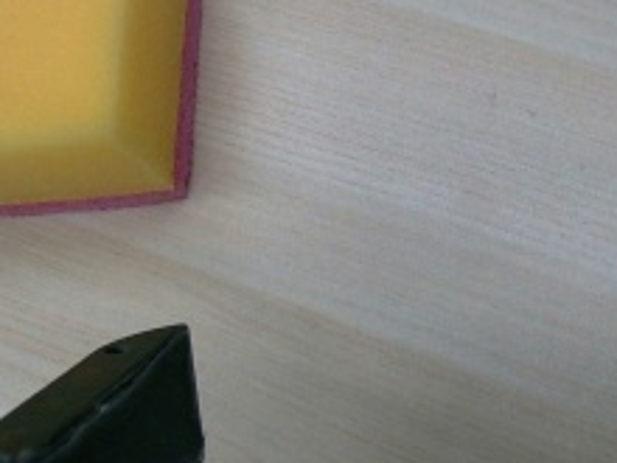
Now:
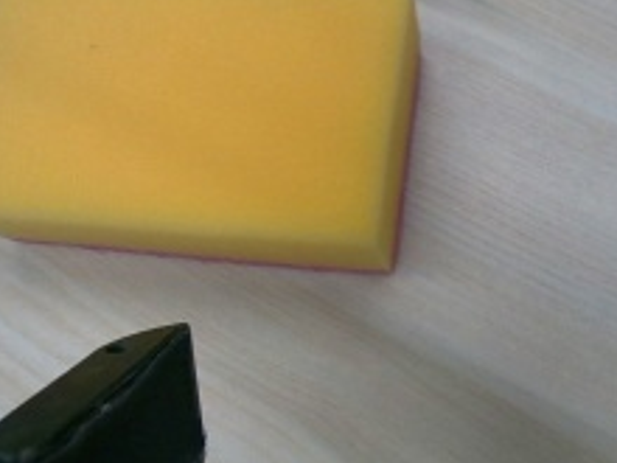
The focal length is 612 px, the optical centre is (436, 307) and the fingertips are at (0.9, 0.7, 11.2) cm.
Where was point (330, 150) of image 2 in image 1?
[56, 44]
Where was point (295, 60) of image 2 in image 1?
out of view
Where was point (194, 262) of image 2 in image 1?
out of view
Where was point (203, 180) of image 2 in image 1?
out of view
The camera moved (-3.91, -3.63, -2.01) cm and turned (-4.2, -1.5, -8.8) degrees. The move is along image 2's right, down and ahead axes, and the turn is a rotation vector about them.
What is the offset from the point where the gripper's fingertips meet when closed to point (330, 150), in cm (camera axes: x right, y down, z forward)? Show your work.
Match in image 1: (56, 44)
Lens distortion: small
Without the rotation = (56, 44) rotated by (4.2, 1.5, 8.8) degrees = (113, -62)
Disparity in x = 113 - 330 = -217 px
Pixels from centre = 113 - 436 = -323 px
Depth = (focal length * move right - pixels from centre * move ahead) / disparity = (612 * (-3.91) - (-323) * (-2.01)) / (-217) = (-2392.92 - 649.23) / (-217) = -3042.15 / (-217) = 14.0 cm
Right of the camera = (x - centre x) * depth / focal length = (330 - 436) * 14.0 / 612 = -2.4 cm
Down from the camera = (y - centre y) * depth / focal length = (150 - 307) * 14.0 / 612 = -3.6 cm
Offset = (right, down, depth) - fingertips = (-2.4, -3.6, 14.0) - (0.9, 0.7, 11.2) = (-3.3, -4.3, 2.8) cm
Between the fingers? no
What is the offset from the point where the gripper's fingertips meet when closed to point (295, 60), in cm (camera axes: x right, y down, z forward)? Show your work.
Match in image 1: out of view, so can't triangulate
Estimated depth ≈ 14.1 cm
Right of the camera = (x - centre x) * depth / focal length = (295 - 436) * 14.1 / 612 = -3.2 cm
Down from the camera = (y - centre y) * depth / focal length = (60 - 307) * 14.1 / 612 = -5.7 cm
Offset = (right, down, depth) - fingertips = (-3.2, -5.7, 14.1) - (0.9, 0.7, 11.2) = (-4.1, -6.4, 2.9) cm
Between the fingers? no
